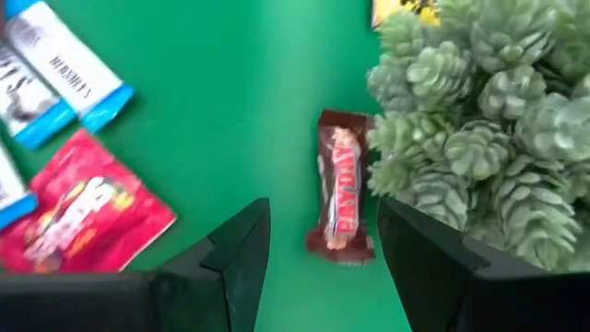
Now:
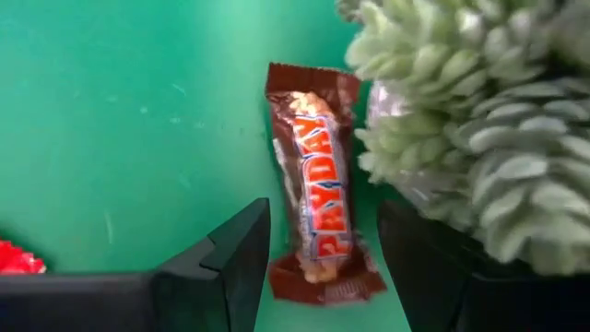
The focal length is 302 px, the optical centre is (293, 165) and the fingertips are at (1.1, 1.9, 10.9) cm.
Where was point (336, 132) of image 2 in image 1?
[358, 157]
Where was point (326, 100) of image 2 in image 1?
[356, 134]
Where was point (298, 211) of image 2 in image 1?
[329, 203]
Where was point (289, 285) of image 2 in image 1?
[317, 247]
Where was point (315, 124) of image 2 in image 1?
[346, 151]
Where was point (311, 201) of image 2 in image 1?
[337, 198]
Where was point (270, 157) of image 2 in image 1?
[314, 166]
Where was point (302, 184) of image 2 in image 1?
[333, 188]
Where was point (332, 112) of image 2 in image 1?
[358, 144]
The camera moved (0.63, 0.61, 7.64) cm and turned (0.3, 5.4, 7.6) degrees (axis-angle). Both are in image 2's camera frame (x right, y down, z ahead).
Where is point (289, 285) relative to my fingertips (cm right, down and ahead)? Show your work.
Match in image 1: (317, 247)
Lens distortion: small
With the camera's turn undone = (317, 247) rotated by (-0.3, -5.4, -7.6) degrees = (299, 246)
Shift in y = 246 - 285 = -39 px
Pixels from centre = 246 - 165 = 81 px
Depth = (focal length * move down - pixels from centre * move ahead) / shift = (302 * 0.61 - 81 * 7.64) / (-39) = (184.22 - 618.84) / (-39) = -434.62 / (-39) = 11.1 cm
Right of the camera = (x - centre x) * depth / focal length = (289 - 293) * 11.1 / 302 = -0.1 cm
Down from the camera = (y - centre y) * depth / focal length = (285 - 165) * 11.1 / 302 = 4.4 cm
Offset = (right, down, depth) - fingertips = (-0.1, 4.4, 11.1) - (1.1, 1.9, 10.9) = (-1.2, 2.5, 0.2) cm
Would closing now pinch that exact spot? no
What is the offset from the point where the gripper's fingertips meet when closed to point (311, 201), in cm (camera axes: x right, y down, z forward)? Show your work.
Match in image 1: (337, 198)
Lens distortion: small
With the camera's turn undone = (337, 198) rotated by (-0.3, -5.4, -7.6) degrees = (312, 195)
Shift in y = 195 - 201 = -6 px, too small to triangulate
Depth: about 11.2 cm
Right of the camera = (x - centre x) * depth / focal length = (311 - 293) * 11.2 / 302 = 0.7 cm
Down from the camera = (y - centre y) * depth / focal length = (201 - 165) * 11.2 / 302 = 1.3 cm
Offset = (right, down, depth) - fingertips = (0.7, 1.3, 11.2) - (1.1, 1.9, 10.9) = (-0.4, -0.6, 0.3) cm
Would closing now pinch that exact spot? yes
